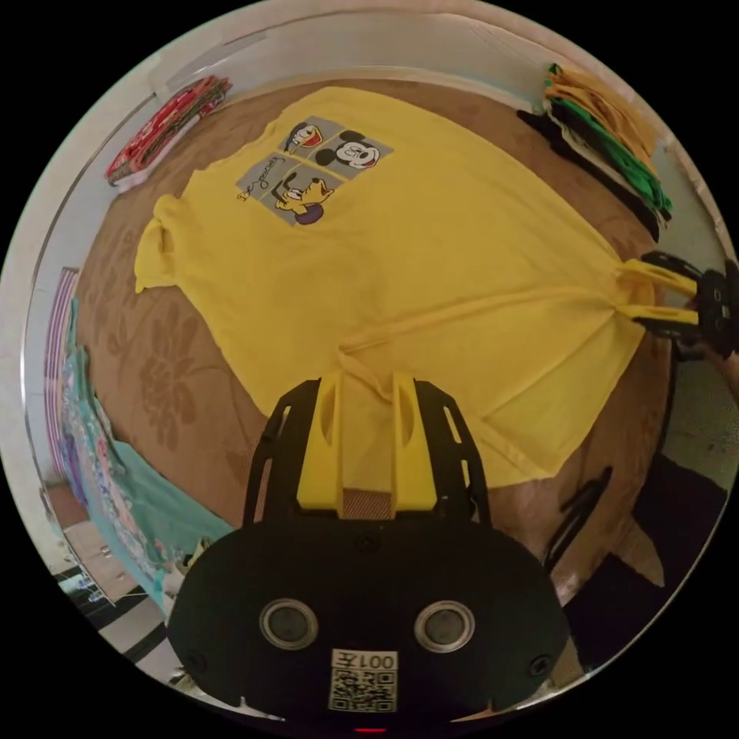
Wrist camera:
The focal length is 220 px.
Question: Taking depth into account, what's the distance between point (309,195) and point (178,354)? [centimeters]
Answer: 30.0

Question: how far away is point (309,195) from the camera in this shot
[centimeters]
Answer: 22.7

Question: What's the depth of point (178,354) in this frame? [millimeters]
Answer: 253

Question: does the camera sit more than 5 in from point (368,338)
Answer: Yes

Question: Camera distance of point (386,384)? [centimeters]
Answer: 22.2

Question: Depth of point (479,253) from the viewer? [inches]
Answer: 8.3

